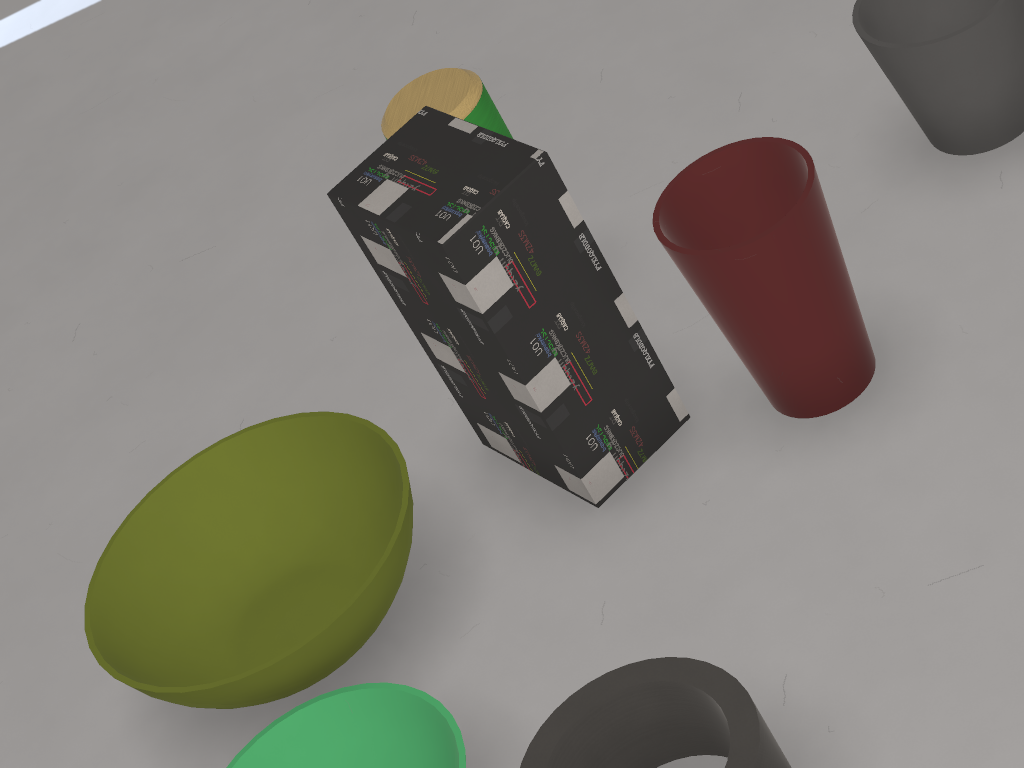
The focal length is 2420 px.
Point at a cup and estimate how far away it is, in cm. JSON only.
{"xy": [770, 274], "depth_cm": 101.2}
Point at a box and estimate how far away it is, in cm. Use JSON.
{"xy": [512, 301], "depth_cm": 102.7}
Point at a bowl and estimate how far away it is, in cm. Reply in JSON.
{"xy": [255, 564], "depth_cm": 115.8}
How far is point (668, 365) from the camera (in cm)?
114.6
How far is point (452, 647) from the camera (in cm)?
107.1
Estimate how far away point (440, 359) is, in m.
1.114
